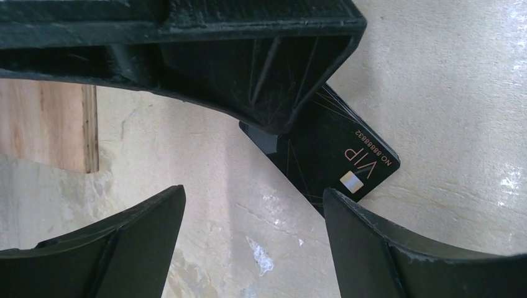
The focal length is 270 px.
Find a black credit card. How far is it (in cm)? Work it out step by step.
Location: (332, 153)
Endpoints: (285, 176), (354, 112)
Size in the image = √((354 − 285)² + (176 − 112)²) = 94 px
True size ≈ 5.5 cm
Distance = focal length × true size ÷ size in the image = 270 × 5.5 ÷ 94 = 15.8 cm
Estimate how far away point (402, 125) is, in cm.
14.7
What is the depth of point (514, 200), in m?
0.13
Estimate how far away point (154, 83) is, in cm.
7.8
